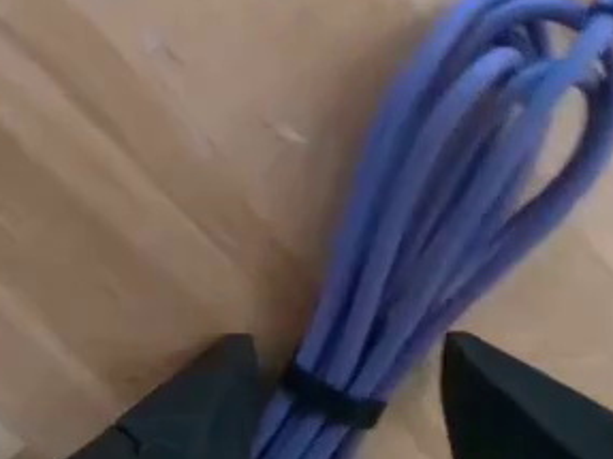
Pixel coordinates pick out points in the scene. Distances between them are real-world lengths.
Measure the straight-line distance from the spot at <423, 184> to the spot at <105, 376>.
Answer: They're about 2.2 inches apart.
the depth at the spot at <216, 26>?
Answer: I'd say 3.6 inches.
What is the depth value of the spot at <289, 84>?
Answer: Somewhere near 3.8 inches.
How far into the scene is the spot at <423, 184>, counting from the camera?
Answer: I'd say 3.5 inches.
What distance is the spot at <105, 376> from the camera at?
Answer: That's 4.1 inches.
